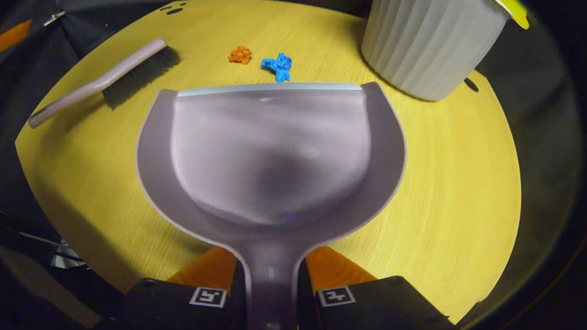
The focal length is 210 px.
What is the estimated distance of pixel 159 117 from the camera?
15.6 cm

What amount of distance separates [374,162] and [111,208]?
0.286 metres

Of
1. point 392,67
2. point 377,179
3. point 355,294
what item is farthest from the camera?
point 392,67

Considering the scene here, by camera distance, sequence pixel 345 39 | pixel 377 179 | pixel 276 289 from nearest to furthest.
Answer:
pixel 276 289 < pixel 377 179 < pixel 345 39

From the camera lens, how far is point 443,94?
0.244 metres

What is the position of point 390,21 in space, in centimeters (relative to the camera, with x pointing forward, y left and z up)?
(18.8, -13.7, 20.8)

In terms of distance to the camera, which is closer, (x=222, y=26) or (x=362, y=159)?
(x=362, y=159)

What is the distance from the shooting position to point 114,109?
0.221m

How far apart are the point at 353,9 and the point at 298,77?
358 millimetres

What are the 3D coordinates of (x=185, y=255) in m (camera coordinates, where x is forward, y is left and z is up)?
(0.160, 0.099, -0.101)

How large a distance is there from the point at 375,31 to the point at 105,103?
45.9cm

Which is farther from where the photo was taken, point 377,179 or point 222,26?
point 222,26

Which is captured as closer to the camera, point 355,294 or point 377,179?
point 355,294

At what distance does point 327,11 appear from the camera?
0.385 m

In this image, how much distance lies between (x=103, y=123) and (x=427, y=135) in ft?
1.558

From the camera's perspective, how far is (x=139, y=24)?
35.4cm

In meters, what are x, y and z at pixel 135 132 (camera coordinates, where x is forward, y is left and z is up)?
(0.211, 0.206, 0.044)

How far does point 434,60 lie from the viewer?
7.36 inches

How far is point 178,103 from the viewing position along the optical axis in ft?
0.582

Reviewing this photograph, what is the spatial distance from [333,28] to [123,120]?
1.439 feet

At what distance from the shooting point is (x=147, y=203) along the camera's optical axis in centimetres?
17.7

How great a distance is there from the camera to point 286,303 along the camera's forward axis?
8.5cm

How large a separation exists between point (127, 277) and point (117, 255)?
0.102 feet
